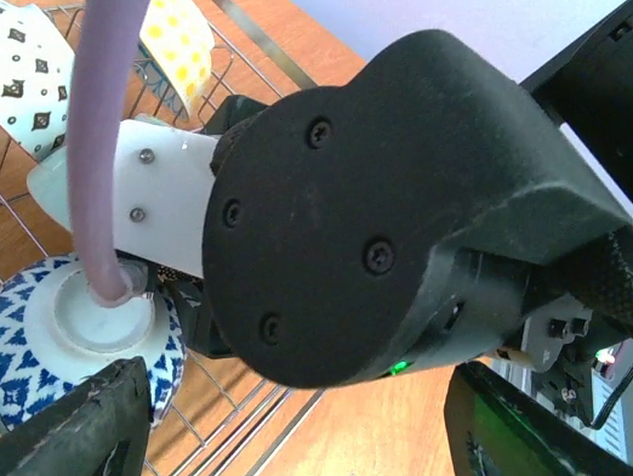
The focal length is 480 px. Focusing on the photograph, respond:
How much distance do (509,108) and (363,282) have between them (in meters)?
0.034

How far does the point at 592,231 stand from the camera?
8.9cm

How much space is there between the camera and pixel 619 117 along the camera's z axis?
0.125 metres

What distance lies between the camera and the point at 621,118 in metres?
0.125

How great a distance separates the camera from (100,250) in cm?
9.3

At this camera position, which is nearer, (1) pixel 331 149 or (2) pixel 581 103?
(1) pixel 331 149

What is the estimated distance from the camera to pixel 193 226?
162 mm

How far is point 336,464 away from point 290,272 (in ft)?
0.963

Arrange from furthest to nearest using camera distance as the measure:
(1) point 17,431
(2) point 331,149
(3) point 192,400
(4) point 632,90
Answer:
(3) point 192,400 → (4) point 632,90 → (2) point 331,149 → (1) point 17,431

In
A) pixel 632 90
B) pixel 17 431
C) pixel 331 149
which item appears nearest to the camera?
pixel 17 431

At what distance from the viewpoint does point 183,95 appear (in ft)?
1.097

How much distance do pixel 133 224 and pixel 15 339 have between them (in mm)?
107

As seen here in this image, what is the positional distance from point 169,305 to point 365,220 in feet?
0.640

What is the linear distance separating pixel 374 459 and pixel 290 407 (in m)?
0.074

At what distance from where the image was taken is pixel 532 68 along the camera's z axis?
0.679 meters

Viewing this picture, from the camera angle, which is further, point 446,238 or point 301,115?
point 301,115

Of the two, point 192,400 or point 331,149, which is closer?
point 331,149

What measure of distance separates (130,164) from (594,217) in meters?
0.132

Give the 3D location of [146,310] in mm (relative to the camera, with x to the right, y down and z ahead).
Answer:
(-86, 37, 238)

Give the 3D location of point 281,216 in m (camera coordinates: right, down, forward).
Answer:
(-0.006, -0.004, 0.088)

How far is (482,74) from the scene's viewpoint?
0.072 meters

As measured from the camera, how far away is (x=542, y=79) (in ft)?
0.462

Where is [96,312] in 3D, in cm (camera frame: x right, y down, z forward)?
(-10.6, 3.6, 22.5)
